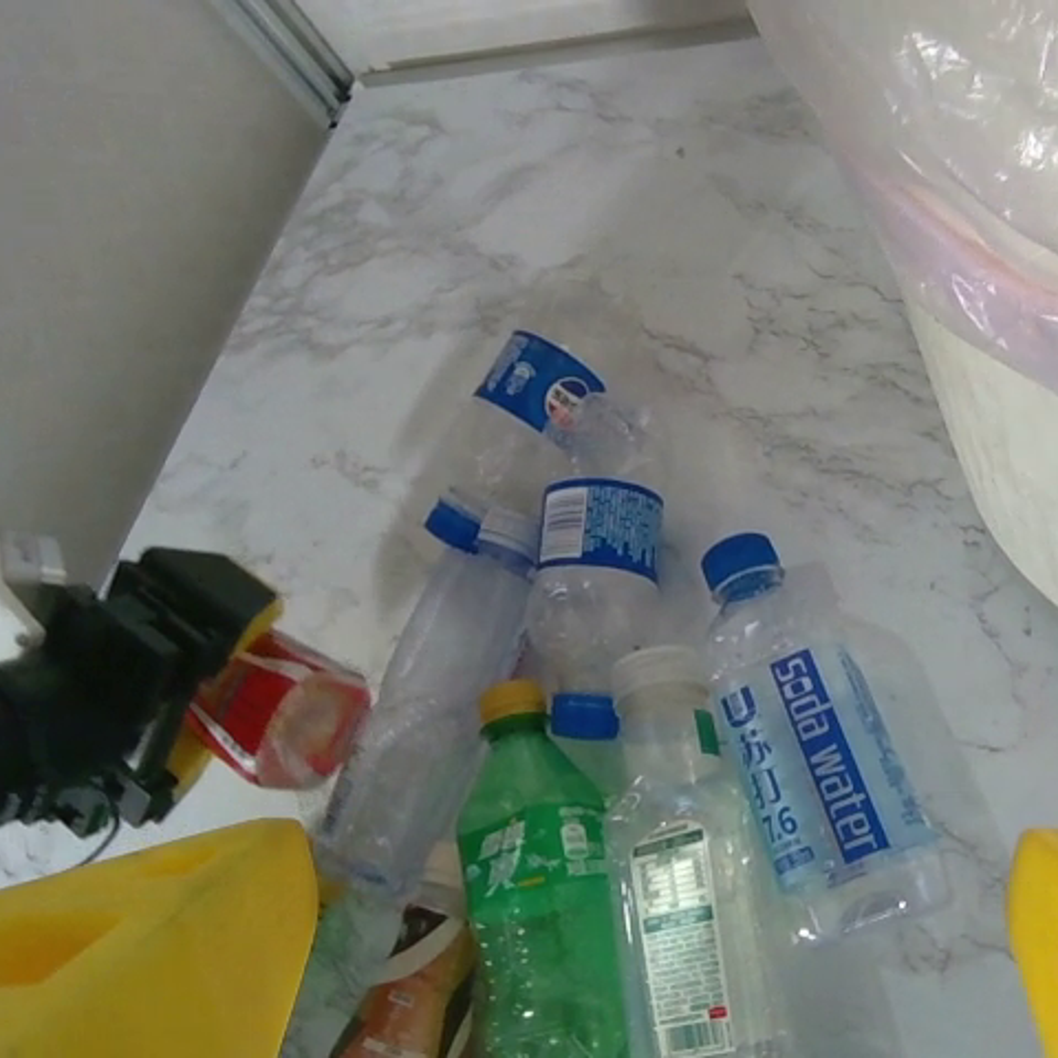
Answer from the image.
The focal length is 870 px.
When the blue-labelled bottle located at (849, 838) is pulled away from the green bottle located at (532, 816), which side of the blue-labelled bottle located at (849, 838) goes first, left or right?
=> right
Which way should the wrist shift in the image, left or right, to go from hovering above the blue-labelled bottle located at (849, 838) to hovering above the green bottle located at (532, 816)?
=> left
